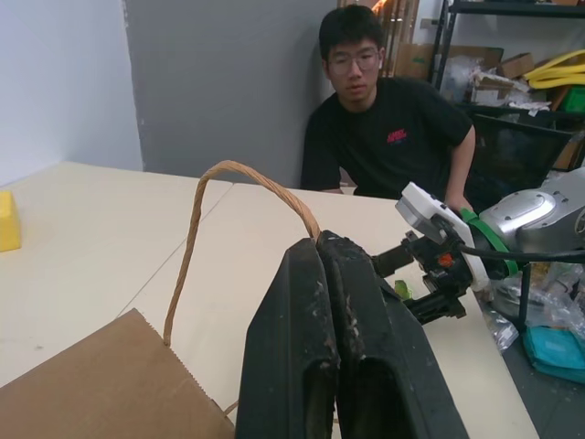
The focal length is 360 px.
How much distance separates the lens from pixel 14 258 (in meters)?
0.462

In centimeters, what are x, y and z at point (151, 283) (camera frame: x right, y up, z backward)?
(-17.0, -7.7, -42.8)

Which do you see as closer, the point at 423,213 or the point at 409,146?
the point at 423,213

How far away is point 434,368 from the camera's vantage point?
6.1 cm

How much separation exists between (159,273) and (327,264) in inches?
16.11

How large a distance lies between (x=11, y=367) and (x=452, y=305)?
388 mm

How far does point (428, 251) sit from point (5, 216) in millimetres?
522

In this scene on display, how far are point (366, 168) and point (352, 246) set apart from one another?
3.048 ft

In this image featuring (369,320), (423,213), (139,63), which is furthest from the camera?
(139,63)

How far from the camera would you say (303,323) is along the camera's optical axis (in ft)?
0.203

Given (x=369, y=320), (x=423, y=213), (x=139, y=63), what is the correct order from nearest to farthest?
(x=369, y=320) < (x=423, y=213) < (x=139, y=63)

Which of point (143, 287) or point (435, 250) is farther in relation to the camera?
point (143, 287)

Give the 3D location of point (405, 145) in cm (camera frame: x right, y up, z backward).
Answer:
(29.6, 19.6, -96.4)

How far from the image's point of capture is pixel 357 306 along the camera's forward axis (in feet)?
0.213

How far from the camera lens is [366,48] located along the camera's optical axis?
0.859 metres

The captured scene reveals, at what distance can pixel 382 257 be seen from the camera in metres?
0.338

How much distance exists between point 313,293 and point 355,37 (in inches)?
35.83

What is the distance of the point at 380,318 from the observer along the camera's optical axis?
64 millimetres

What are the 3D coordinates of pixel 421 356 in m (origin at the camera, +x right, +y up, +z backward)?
(0.022, -0.023, -0.062)

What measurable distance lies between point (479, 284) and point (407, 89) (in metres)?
0.782

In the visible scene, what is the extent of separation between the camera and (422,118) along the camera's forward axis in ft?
3.126

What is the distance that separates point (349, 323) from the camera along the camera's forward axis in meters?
0.062

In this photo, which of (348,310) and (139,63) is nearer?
(348,310)
